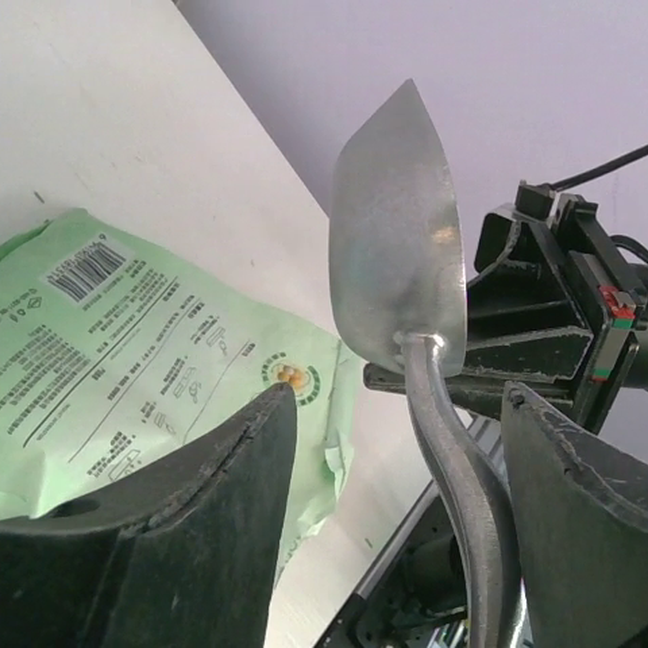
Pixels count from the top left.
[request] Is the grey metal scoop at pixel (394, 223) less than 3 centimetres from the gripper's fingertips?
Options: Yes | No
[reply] No
